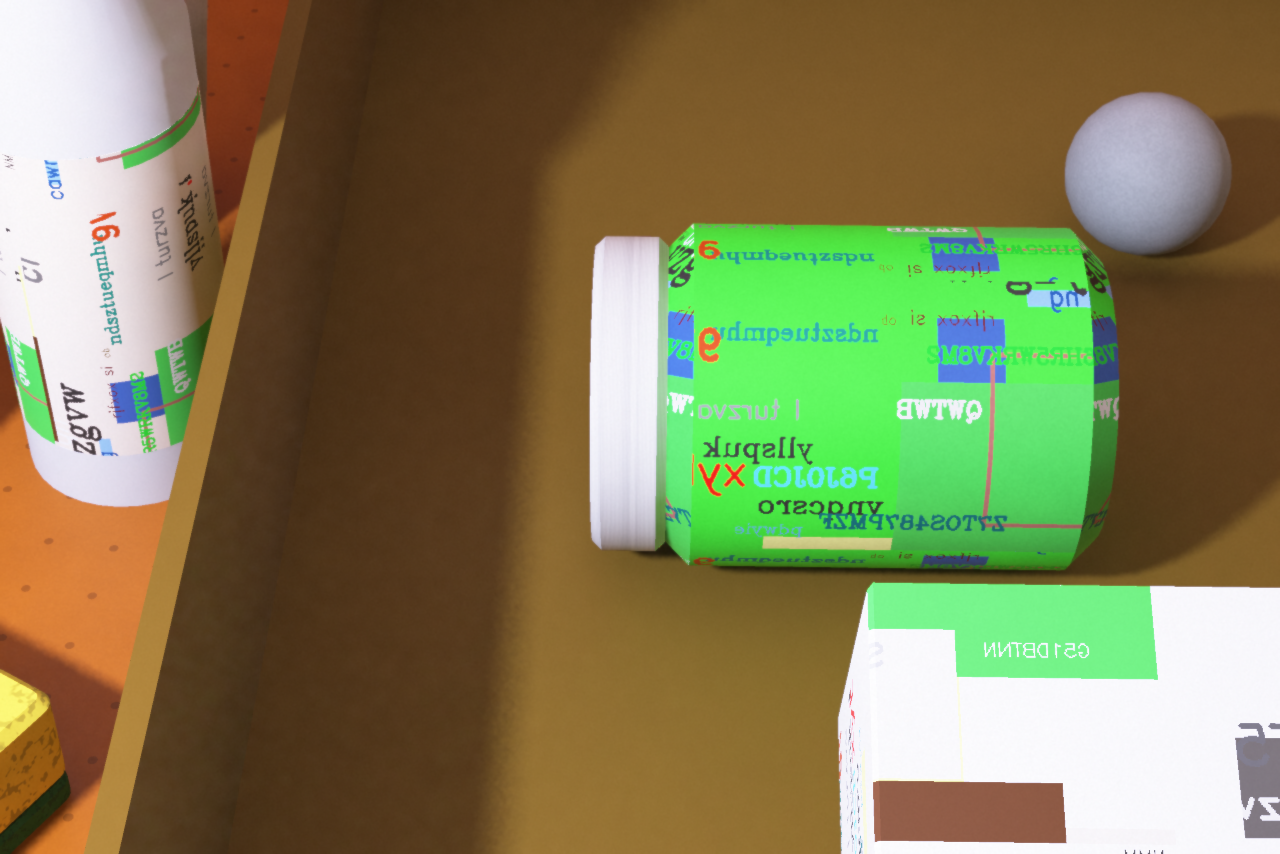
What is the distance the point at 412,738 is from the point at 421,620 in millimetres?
32

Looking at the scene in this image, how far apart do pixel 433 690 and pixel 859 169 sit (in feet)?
0.680

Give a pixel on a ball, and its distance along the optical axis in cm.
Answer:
(1148,173), 56.0 cm

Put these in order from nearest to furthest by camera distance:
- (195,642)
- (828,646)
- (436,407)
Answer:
(195,642) < (828,646) < (436,407)

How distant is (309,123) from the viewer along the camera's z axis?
538 mm

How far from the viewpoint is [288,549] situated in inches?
19.98

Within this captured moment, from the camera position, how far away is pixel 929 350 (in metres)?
0.457

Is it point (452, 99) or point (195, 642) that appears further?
point (452, 99)

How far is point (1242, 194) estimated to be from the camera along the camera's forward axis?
607 millimetres

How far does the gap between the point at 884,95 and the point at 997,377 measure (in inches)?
7.92

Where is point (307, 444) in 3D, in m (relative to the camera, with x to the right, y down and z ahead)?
(-0.075, 0.004, 0.533)

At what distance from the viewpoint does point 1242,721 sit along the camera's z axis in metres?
0.327

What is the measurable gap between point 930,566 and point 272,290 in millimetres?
147

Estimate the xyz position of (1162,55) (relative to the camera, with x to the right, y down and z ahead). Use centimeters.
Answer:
(14.5, -10.3, 65.7)

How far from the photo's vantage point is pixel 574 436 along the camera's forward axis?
0.535 meters

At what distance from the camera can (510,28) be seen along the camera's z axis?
666 millimetres

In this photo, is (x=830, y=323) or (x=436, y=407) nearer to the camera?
(x=830, y=323)

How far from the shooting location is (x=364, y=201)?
1.979ft
